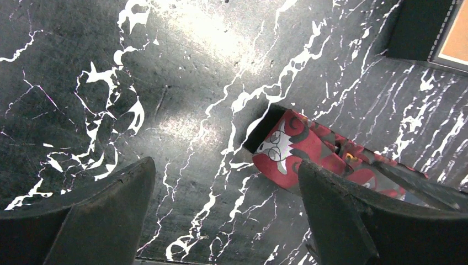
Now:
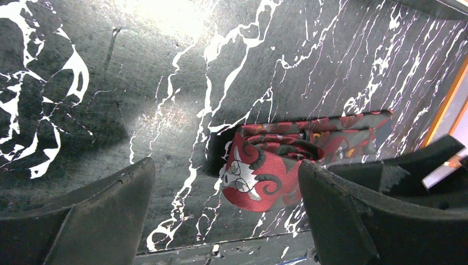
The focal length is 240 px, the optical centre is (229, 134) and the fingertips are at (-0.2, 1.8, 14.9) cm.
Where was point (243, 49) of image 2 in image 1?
[265, 103]
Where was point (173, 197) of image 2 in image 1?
[192, 217]
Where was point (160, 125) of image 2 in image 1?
[190, 157]
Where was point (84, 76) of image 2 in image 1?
[141, 117]
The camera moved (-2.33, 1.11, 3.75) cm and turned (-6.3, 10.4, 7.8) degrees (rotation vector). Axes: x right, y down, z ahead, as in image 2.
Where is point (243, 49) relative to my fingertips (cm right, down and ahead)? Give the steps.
Match in image 1: (265, 103)
Lens distortion: small
Without the rotation = (265, 103) rotated by (6.3, -10.4, -7.8) degrees = (215, 74)
Shift in x = 215 - 243 = -28 px
Pixels from centre = 215 - 229 = -14 px
Depth = (focal length * move right - pixels from centre * move ahead) / shift = (240 * (-2.33) - (-14) * 3.75) / (-28) = (-559.2 - (-52.5)) / (-28) = -506.7 / (-28) = 18.1 cm
Right of the camera = (x - centre x) * depth / focal length = (243 - 229) * 18.1 / 240 = 1.1 cm
Down from the camera = (y - centre y) * depth / focal length = (49 - 134) * 18.1 / 240 = -6.4 cm
Offset = (right, down, depth) - fingertips = (1.1, -6.4, 18.1) - (-0.2, 1.8, 14.9) = (1.3, -8.2, 3.2) cm
Between the fingers? no
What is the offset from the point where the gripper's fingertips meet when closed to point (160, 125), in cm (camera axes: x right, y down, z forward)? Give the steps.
Match in image 1: (190, 157)
Lens distortion: small
Without the rotation = (190, 157) rotated by (6.3, -10.4, -7.8) degrees = (146, 139)
Shift in x = 146 - 160 = -14 px
Pixels from centre = 146 - 229 = -83 px
Depth = (focal length * move right - pixels from centre * move ahead) / shift = (240 * (-2.33) - (-83) * 3.75) / (-14) = (-559.2 - (-311.25)) / (-14) = -247.95 / (-14) = 17.7 cm
Right of the camera = (x - centre x) * depth / focal length = (160 - 229) * 17.7 / 240 = -5.1 cm
Down from the camera = (y - centre y) * depth / focal length = (125 - 134) * 17.7 / 240 = -0.7 cm
Offset = (right, down, depth) - fingertips = (-5.1, -0.7, 17.7) - (-0.2, 1.8, 14.9) = (-4.9, -2.5, 2.8) cm
Between the fingers? no
